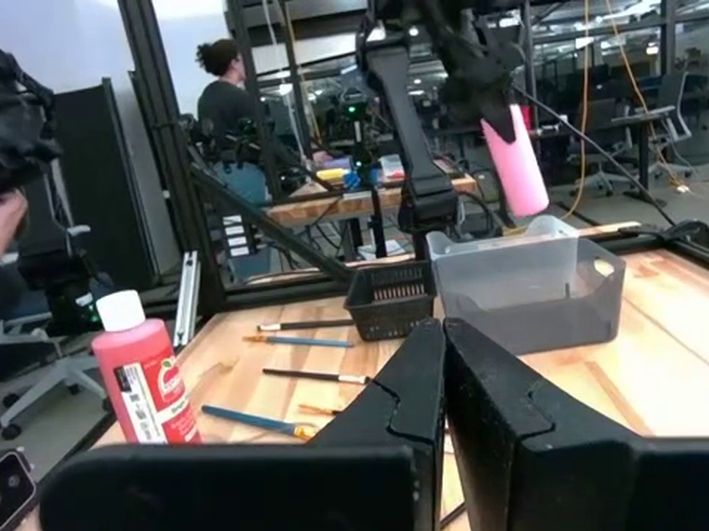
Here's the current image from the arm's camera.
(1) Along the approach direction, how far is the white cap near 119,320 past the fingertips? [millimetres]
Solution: 185 mm or so.
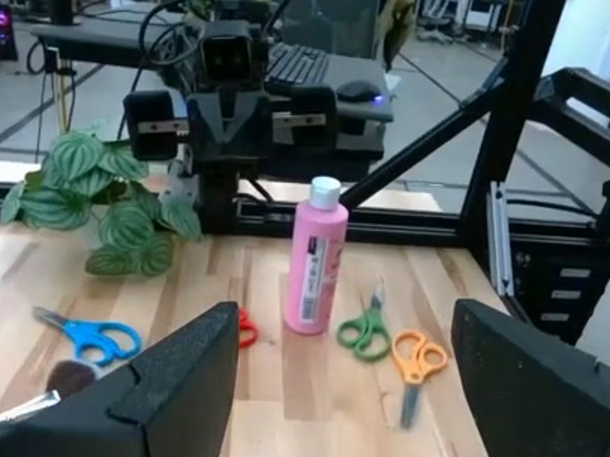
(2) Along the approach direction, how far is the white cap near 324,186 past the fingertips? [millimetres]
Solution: 336 mm or so.
